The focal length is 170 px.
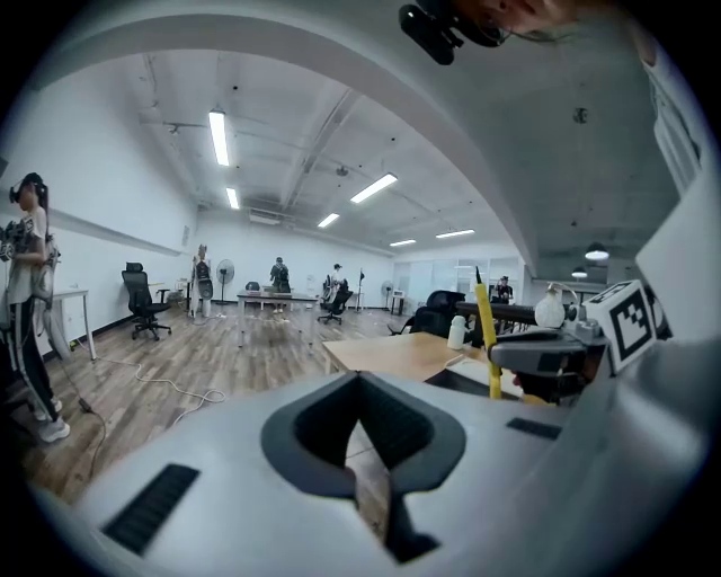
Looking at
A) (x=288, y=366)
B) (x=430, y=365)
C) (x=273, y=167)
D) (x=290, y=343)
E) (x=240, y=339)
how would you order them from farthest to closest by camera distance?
(x=273, y=167) → (x=290, y=343) → (x=240, y=339) → (x=288, y=366) → (x=430, y=365)

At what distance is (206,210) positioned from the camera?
383.4 centimetres

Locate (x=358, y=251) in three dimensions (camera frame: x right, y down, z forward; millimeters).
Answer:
(26, -1347, 6319)

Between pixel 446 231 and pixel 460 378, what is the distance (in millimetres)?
5948

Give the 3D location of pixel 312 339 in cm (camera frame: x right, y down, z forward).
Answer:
(-74.6, 86.0, 266.7)

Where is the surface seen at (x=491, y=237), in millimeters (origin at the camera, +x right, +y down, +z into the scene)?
(3982, -1501, 4191)

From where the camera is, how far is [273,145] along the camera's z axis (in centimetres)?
230.5

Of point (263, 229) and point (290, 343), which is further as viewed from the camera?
point (263, 229)

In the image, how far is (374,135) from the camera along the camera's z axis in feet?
7.493

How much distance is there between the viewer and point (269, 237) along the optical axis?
4.989 m

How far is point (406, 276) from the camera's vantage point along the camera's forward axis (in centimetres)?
611.9

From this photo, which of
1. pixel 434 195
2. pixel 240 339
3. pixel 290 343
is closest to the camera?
pixel 240 339

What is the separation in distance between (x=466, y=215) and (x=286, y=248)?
581.7cm

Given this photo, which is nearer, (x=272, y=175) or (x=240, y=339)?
(x=240, y=339)

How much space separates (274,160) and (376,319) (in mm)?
4729

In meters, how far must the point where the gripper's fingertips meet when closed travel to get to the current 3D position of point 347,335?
3.381

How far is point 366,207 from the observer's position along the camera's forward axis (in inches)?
190.82

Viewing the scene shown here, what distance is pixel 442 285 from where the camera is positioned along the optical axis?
5.205 meters

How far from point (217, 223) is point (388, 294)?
20.465 feet

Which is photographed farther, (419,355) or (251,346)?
(251,346)

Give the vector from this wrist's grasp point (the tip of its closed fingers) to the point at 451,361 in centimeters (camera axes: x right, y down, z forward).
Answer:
(29.3, 18.6, 37.5)

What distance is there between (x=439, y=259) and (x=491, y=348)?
5947 millimetres

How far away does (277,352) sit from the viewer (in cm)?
215.0

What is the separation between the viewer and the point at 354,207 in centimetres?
489.3

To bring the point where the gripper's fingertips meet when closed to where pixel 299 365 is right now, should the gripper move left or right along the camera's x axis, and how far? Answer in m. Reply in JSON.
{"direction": "left", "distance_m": 0.721}

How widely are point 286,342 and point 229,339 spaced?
0.910 m

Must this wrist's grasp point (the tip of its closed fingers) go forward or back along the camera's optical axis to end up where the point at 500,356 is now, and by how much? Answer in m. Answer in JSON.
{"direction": "forward", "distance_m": 0.031}
